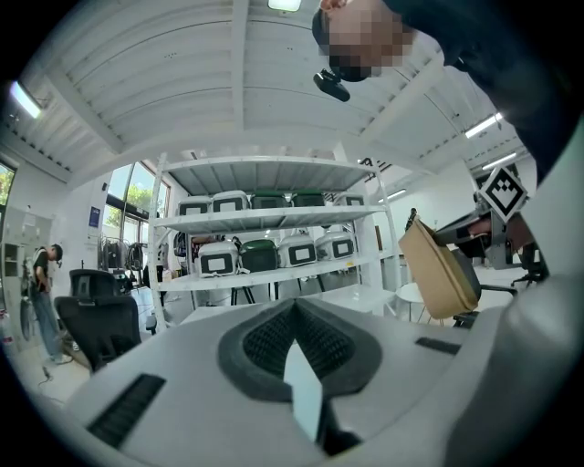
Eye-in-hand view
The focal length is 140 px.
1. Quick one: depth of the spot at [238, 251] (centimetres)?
The camera is 105.4 centimetres from the spot at [238, 251].
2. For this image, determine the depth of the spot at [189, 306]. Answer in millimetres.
Looks like 2285 millimetres.
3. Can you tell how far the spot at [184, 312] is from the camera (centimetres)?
It's 207.2 centimetres away.
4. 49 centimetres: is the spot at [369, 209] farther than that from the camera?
yep
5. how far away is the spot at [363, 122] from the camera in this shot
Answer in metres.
Depth: 1.636 metres.
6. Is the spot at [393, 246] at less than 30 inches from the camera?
nope
